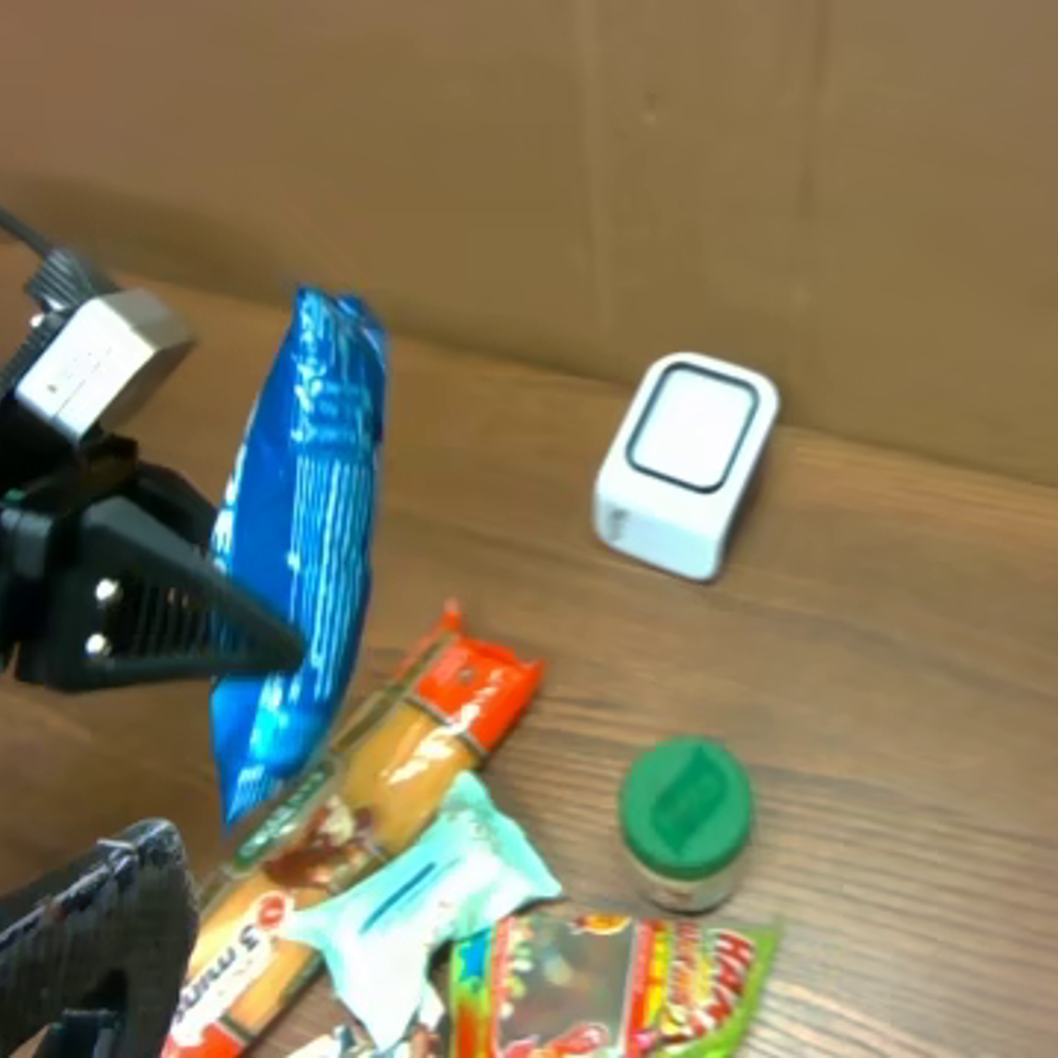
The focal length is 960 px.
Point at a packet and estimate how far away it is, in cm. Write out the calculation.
Pixel: (612, 985)
Edge pixels: (451, 983), (762, 983)
Apparent size = 762 − 451 = 311 px
Actual size ≈ 15.4 cm
Distance = focal length × actual size ÷ apparent size = 960 × 15.4 ÷ 311 = 47.5 cm
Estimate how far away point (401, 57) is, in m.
0.603
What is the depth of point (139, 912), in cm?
8.6
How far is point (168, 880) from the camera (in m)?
0.092
